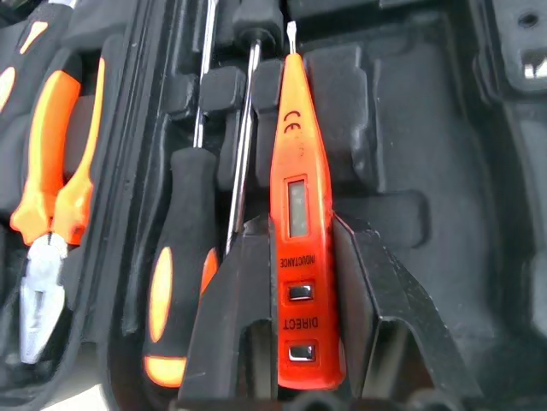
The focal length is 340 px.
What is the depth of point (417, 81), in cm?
12.0
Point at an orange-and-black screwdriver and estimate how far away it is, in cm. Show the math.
Pixel: (178, 290)
Edge pixels: (165, 387), (204, 149)
Size in the image = sqrt((204 - 165)^2 + (387 - 149)^2) = 241 px
Physical size: about 8.0 cm
Distance = focal length * physical size / size in the image = 340 * 8.0 / 241 = 11.3 cm
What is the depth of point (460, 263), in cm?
10.1
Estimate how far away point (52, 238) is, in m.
0.137
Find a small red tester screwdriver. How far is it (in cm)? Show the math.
Pixel: (297, 214)
Edge pixels: (271, 207), (332, 204)
Size in the image = sqrt((332 - 271)^2 + (207 - 204)^2) = 61 px
Physical size: about 1.8 cm
Distance = focal length * physical size / size in the image = 340 * 1.8 / 61 = 10.0 cm
